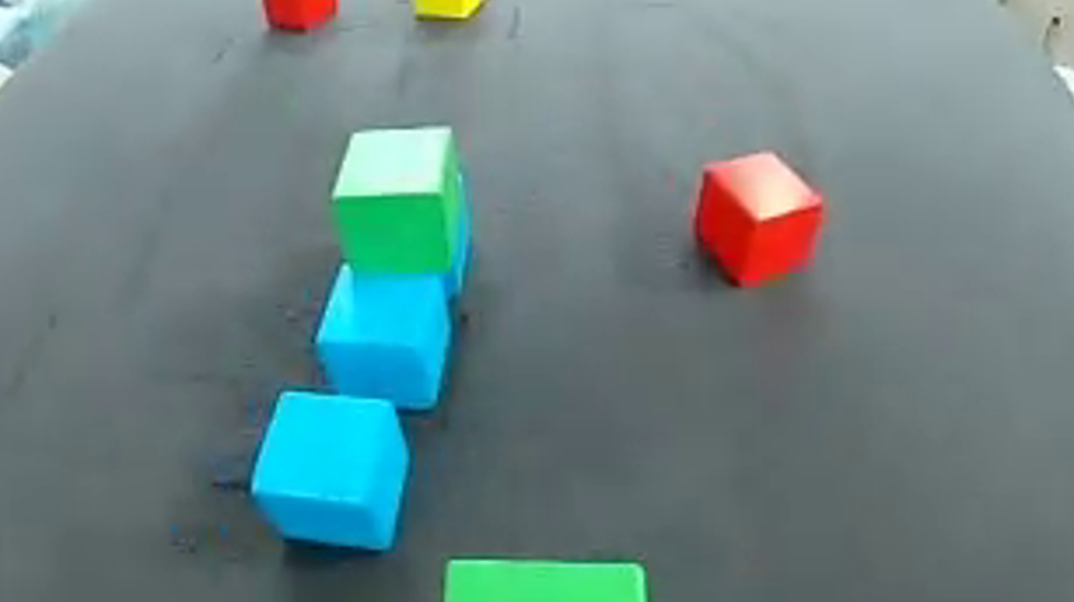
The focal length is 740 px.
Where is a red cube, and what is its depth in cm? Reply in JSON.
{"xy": [760, 215], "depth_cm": 22.1}
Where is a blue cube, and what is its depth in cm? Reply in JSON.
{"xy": [334, 460], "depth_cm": 17.3}
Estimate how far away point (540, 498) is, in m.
0.198
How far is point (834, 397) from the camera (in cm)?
21.6
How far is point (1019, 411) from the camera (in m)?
0.212
